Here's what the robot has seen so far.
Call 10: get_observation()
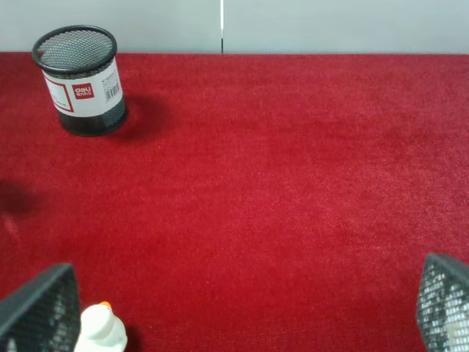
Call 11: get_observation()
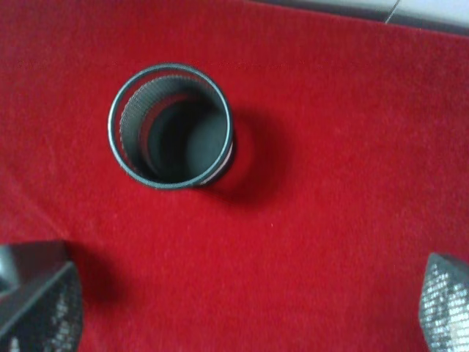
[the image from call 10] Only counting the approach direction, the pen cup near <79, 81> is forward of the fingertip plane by 39cm.
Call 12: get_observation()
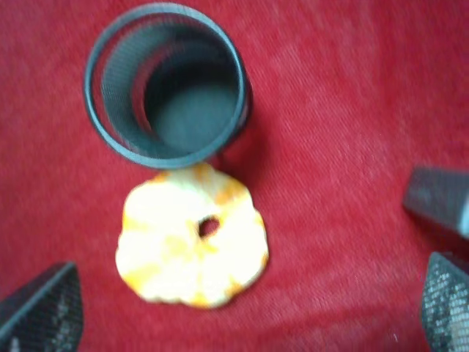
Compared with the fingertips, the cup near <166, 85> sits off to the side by 5cm to the left.
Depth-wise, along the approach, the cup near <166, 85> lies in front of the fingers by 21cm.
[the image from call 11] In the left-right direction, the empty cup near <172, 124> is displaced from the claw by 6cm to the left.
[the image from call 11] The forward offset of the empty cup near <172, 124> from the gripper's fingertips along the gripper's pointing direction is 29cm.
